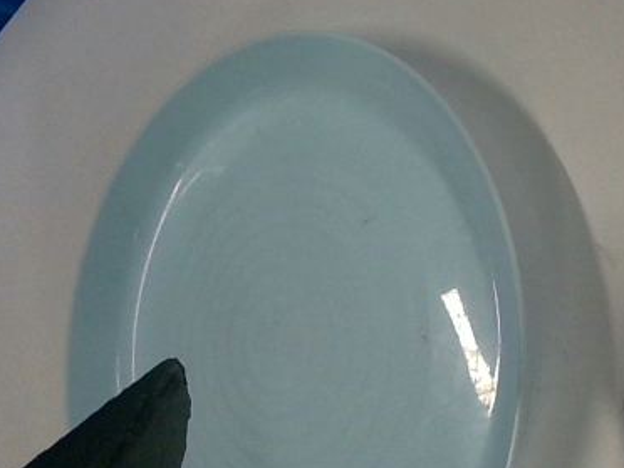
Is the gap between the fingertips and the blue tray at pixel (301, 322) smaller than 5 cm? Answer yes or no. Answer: no
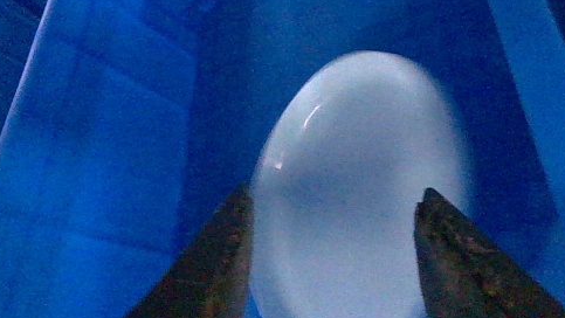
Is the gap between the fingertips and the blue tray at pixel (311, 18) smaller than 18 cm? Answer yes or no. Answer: no
